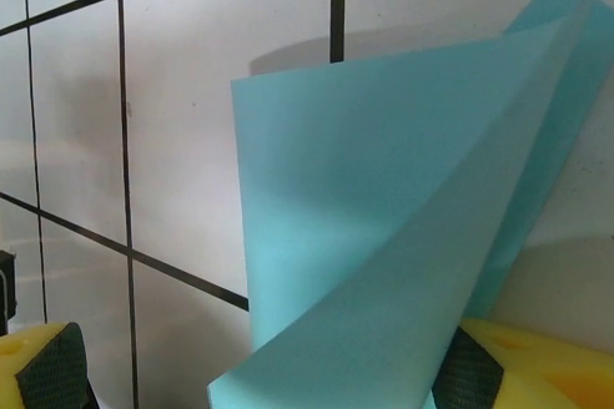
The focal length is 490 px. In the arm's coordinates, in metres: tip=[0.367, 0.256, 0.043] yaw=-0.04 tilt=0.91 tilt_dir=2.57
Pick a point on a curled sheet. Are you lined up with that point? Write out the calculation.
Curled sheet: pixel (398, 172)
Where the gripper would land if lowered vertically: (257, 346)
Gap right in the picture ≈ 0.017 m
Gap up in the picture ≈ 0.033 m
Picture right, in the arm's axes = (cos(yaw), sin(yaw)) = (cos(-0.04), sin(-0.04)) = (0.999, -0.040)
Picture up, in the arm's axes = (-sin(yaw), cos(yaw)) = (0.040, 0.999)
Move = gap right · picture right + gap up · picture up = 0.017 · (0.999, -0.040) + 0.033 · (0.040, 0.999) = (0.018, 0.032) m
Target = tip + move = (0.367, 0.256) + (0.018, 0.032) = (0.385, 0.288) m
Distance to move = √(0.018² + 0.032²) = 0.037 m
Lined up (within 0.02 m)? 0.037 ≥ 0.02, so no
